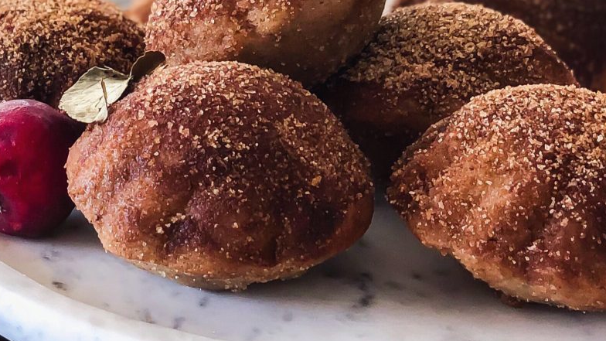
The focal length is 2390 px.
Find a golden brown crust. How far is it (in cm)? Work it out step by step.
Position in the image: (222, 176)
Opposite edges: (69, 165), (372, 188)
Apparent size = √((372 − 69)² + (188 − 165)²) = 304 px
True size ≈ 7.2 cm
Distance from the camera = focal length × true size / apparent size = 2390 × 7.2 / 304 = 56.6 cm
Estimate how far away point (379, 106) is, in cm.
59.5
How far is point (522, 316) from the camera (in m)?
0.559
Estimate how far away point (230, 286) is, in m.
0.566
